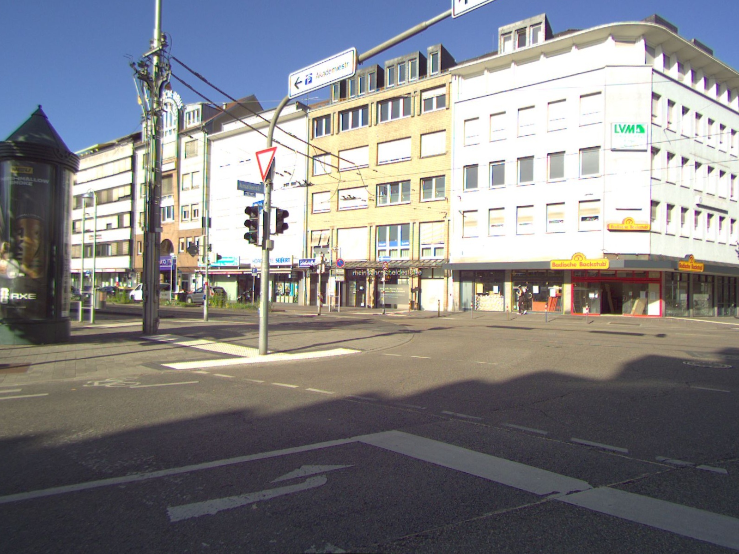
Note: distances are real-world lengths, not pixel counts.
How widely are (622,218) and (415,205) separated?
1311 centimetres

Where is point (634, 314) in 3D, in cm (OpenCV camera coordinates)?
(1486, 201, 2648)

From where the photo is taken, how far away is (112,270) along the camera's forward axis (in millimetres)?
57314

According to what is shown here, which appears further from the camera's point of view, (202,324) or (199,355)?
(202,324)

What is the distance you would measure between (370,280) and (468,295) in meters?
7.97

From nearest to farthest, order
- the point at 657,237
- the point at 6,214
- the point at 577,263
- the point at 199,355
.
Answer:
the point at 199,355, the point at 6,214, the point at 577,263, the point at 657,237

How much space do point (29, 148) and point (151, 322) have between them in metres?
5.09

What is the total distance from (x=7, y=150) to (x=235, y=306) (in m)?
17.2

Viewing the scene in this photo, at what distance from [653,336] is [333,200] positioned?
2759 centimetres

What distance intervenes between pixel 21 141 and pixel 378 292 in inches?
1080

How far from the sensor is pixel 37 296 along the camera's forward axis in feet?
32.6

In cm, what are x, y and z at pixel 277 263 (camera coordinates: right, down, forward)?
(-800, -110, 3917)

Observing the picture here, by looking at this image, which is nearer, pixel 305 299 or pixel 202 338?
pixel 202 338

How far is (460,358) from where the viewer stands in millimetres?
9015

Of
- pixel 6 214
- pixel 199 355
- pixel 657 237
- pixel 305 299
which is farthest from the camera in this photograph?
pixel 305 299

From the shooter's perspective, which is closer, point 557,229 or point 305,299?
point 557,229

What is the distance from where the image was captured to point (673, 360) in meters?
9.25

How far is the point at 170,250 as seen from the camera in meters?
51.4

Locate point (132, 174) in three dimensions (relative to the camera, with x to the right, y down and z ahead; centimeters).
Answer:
(-2902, -1202, 5414)

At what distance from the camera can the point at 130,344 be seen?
31.8ft

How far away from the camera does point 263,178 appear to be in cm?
992

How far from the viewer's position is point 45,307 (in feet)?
32.9

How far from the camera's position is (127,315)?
17174 mm
